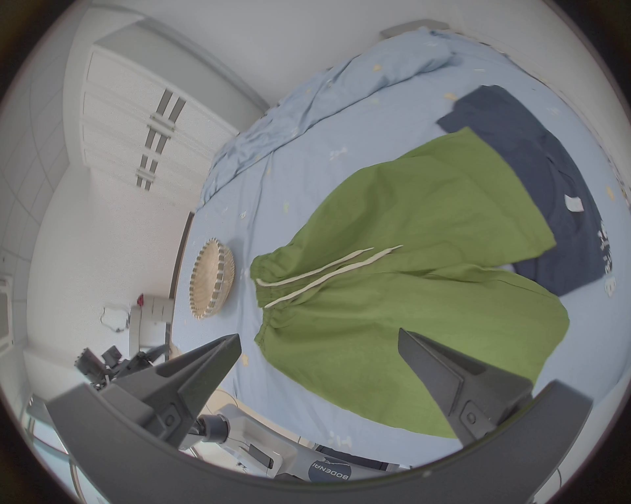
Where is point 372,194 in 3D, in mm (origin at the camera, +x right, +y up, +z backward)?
(91, 92, -253)

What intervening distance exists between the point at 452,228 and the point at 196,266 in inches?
30.85

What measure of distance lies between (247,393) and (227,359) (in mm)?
444

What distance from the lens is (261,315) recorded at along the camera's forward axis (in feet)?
1.303

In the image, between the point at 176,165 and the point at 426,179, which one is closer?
the point at 426,179

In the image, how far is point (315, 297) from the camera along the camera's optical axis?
11.65 inches

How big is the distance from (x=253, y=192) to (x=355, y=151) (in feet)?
1.337

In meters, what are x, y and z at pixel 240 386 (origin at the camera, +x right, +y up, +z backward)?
(-0.206, -0.372, -0.374)

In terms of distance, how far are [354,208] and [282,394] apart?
399 millimetres

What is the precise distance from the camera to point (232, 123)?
39.53 inches

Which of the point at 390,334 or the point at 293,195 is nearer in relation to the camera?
the point at 390,334

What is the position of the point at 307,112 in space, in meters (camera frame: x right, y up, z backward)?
(-0.024, 0.515, -0.518)

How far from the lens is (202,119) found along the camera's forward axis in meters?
0.897

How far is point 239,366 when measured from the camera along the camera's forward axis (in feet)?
1.298

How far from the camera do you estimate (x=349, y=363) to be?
0.240 meters

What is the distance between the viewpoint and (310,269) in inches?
11.51

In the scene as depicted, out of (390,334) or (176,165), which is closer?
(390,334)

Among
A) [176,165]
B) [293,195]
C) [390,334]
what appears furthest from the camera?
[176,165]

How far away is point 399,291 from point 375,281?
4.0cm

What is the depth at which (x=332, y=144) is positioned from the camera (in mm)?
434

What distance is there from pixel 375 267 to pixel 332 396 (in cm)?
23.3

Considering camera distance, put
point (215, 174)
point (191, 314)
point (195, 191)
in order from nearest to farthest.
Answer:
1. point (191, 314)
2. point (215, 174)
3. point (195, 191)

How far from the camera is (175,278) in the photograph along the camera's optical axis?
2.868 meters
